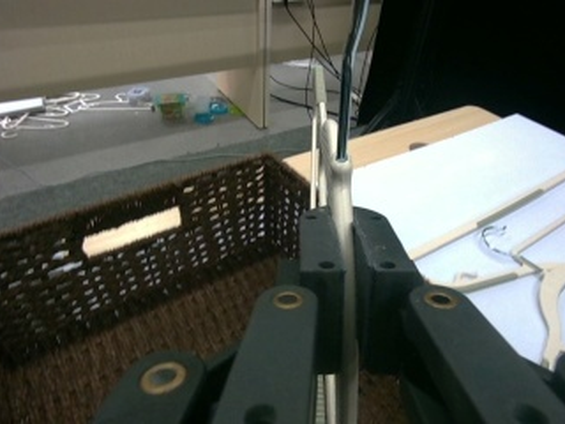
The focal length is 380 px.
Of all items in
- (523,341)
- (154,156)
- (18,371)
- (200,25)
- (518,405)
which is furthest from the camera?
(154,156)

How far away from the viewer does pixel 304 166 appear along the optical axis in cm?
57.9

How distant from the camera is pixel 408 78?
146.5 cm

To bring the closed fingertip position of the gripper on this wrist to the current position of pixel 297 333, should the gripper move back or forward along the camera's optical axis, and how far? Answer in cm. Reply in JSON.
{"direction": "back", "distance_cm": 4.9}

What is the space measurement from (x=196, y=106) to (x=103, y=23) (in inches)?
25.48

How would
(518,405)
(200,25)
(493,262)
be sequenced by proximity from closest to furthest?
1. (518,405)
2. (493,262)
3. (200,25)

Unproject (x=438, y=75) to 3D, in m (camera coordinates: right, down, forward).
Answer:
(0.600, -0.525, 1.422)

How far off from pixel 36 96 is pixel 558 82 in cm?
170.2

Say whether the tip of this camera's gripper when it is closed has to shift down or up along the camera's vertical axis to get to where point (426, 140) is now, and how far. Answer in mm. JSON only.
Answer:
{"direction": "up", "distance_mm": 131}

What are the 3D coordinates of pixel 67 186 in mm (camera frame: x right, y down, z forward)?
(-812, -98, 1500)

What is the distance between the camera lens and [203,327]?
1.125ft

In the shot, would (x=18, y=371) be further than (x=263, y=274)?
No

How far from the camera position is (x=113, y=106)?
1.990m

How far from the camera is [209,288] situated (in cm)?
37.4

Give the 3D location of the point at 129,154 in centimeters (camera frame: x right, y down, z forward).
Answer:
(-65.0, -24.6, 167.6)

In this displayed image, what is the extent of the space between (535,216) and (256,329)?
536mm

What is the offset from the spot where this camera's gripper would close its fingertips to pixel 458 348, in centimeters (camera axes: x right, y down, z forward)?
(0.9, 1.4, -5.5)

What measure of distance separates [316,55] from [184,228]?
1.549 meters

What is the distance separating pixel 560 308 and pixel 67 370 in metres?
0.459

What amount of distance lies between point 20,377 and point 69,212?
0.136 meters

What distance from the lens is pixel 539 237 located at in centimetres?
44.7

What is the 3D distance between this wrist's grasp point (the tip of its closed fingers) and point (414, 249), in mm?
345

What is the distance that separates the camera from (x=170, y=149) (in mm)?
1708

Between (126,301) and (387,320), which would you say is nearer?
(387,320)

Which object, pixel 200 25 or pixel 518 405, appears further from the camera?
pixel 200 25

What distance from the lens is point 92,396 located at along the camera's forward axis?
11.66 inches

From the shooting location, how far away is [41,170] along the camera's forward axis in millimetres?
1574
